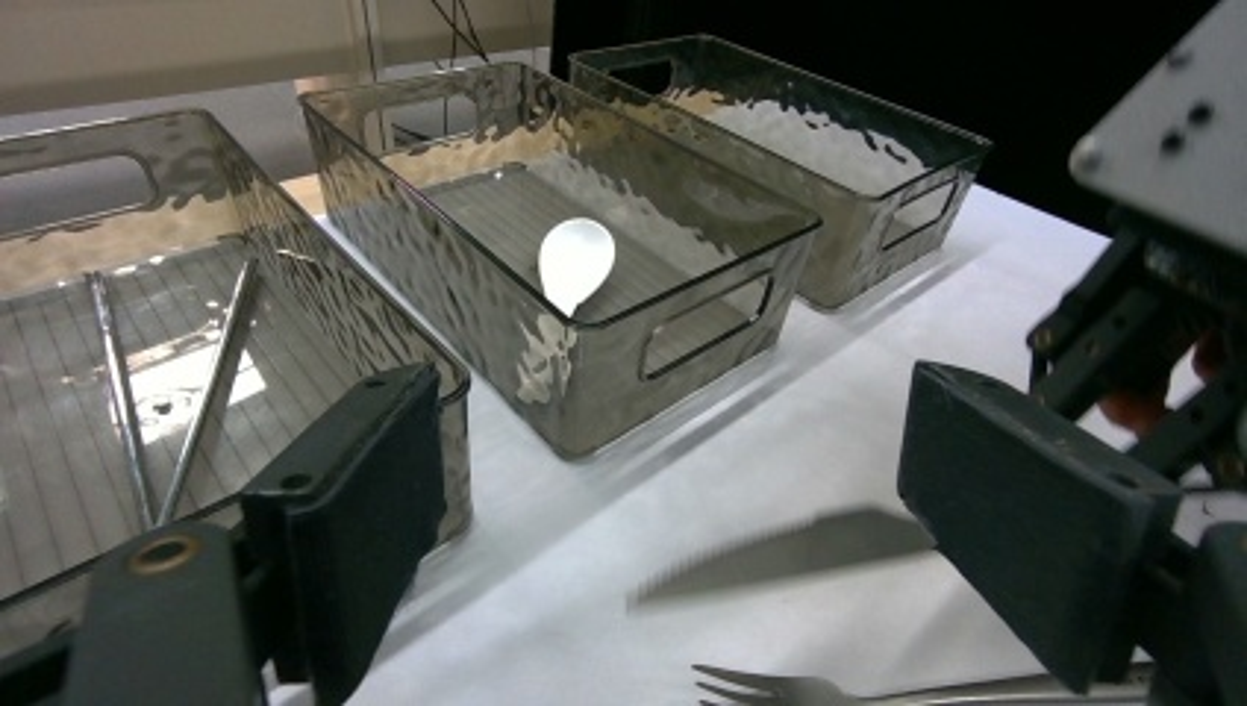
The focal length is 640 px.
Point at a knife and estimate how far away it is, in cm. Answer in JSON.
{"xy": [816, 536], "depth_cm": 25.7}
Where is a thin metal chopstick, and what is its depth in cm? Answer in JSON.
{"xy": [245, 286], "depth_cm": 33.6}
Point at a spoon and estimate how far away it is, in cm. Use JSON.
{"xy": [577, 245], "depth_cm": 36.8}
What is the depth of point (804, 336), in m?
0.361
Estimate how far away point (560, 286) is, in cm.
34.5
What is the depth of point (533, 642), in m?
0.215
